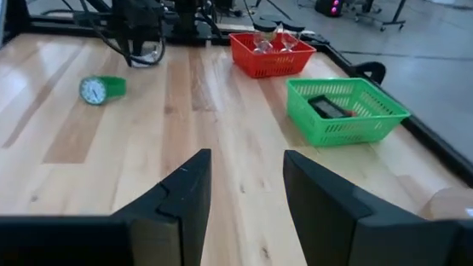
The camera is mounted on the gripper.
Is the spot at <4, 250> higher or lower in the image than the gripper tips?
The spot at <4, 250> is lower in the image.

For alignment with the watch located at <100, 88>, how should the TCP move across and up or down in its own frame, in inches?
Go 7.6 in left and 2.1 in down.

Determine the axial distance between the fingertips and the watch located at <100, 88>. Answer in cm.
Approximately 30.2 cm.

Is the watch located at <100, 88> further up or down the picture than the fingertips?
The watch located at <100, 88> is further up in the picture.

